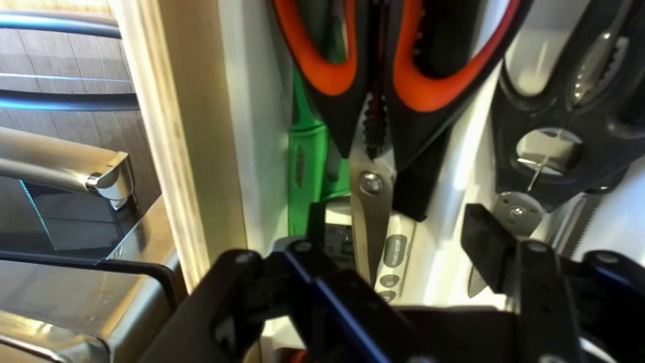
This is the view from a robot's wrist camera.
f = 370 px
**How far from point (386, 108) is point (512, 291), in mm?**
79 mm

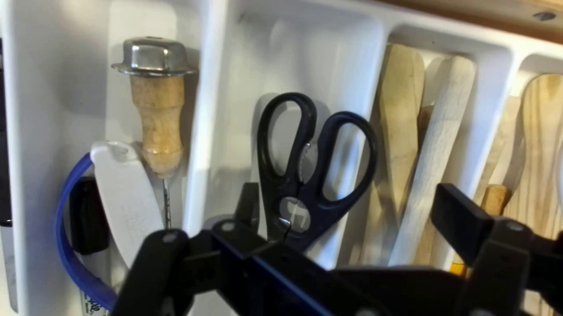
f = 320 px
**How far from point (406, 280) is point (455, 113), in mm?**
155 mm

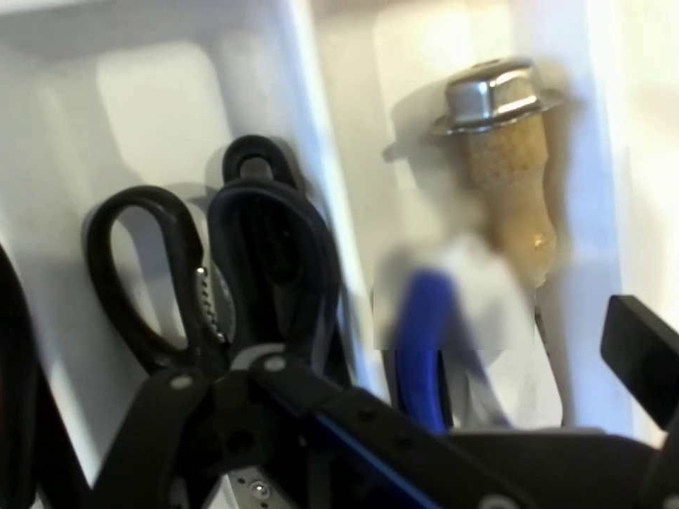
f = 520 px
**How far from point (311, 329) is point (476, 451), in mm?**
56 mm

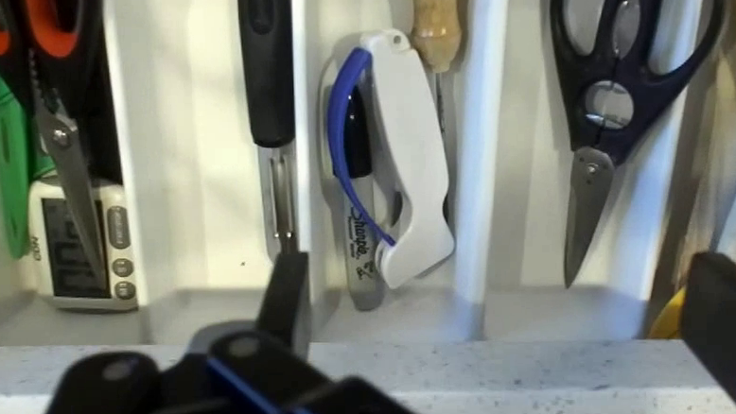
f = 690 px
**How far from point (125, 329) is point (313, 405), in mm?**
334 mm

